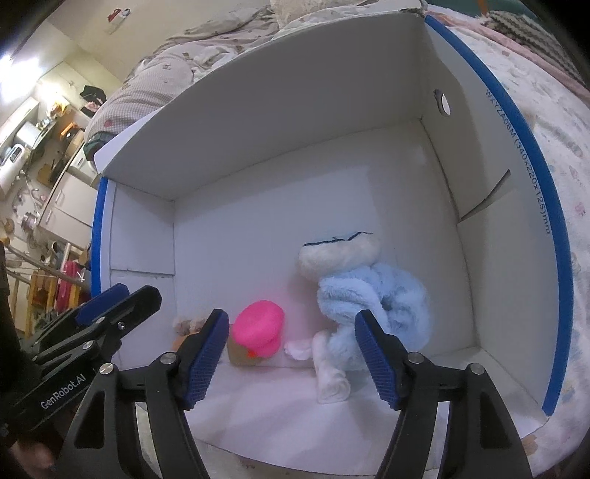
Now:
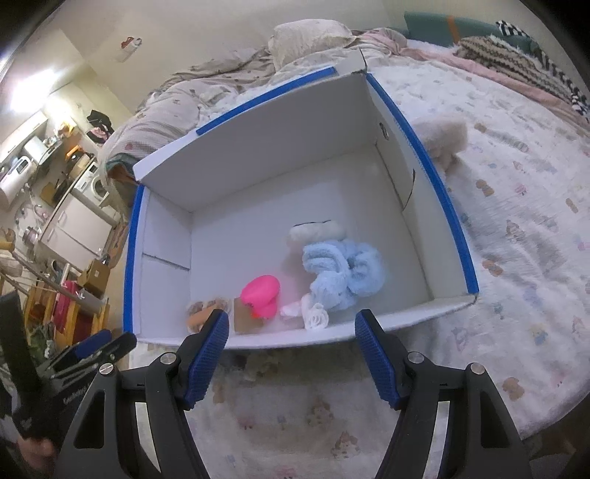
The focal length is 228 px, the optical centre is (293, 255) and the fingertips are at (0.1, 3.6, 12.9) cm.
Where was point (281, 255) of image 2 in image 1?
[288, 272]
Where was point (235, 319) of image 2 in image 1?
[229, 352]
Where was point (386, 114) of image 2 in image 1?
[463, 74]
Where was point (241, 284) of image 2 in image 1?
[236, 306]
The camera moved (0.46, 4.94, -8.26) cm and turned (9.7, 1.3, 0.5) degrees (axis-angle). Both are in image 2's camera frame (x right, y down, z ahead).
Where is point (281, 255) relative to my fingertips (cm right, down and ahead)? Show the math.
Match in image 1: (288, 272)
Lens distortion: small
Corrected for the turn = (288, 272) rotated by (-9.7, -1.3, -0.5) degrees = (283, 312)
Shift in y = 312 − 255 = 57 px
Pixels from centre = 312 − 255 = 57 px
Depth = (focal length × move down − pixels from centre × move ahead) / shift = (228 × 4.94 − 57 × (-8.26)) / 57 = (1126.32 − (-470.82)) / 57 = 1597.14 / 57 = 28.0 cm
Right of the camera = (x − centre x) × depth / focal length = (281 − 293) × 28.0 / 228 = -1.5 cm
Down from the camera = (y − centre y) × depth / focal length = (255 − 255) × 28.0 / 228 = 0.0 cm
From the fingertips = (right, down, depth) − fingertips = (-1.5, 0.0, 28.0) − (0.1, 3.6, 12.9) = (-1.6, -3.6, 15.1) cm
Is that point where the fingertips would close? no
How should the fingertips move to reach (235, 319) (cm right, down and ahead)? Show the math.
Match in image 1: (229, 352)
Lens distortion: small
Corrected for the turn = (229, 352) rotated by (-9.7, -1.3, -0.5) degrees = (218, 403)
Shift in y = 403 − 319 = 84 px
Pixels from centre = 403 − 255 = 148 px
Depth = (focal length × move down − pixels from centre × move ahead) / shift = (228 × 4.94 − 148 × (-8.26)) / 84 = (1126.32 − (-1222.48)) / 84 = 2348.8 / 84 = 28.0 cm
Right of the camera ≈ -7.5 cm
Down from the camera ≈ 8.3 cm
From the fingertips = (right, down, depth) − fingertips = (-7.5, 8.3, 28.0) − (0.1, 3.6, 12.9) = (-7.6, 4.7, 15.1) cm
Is that point where the fingertips would close? no
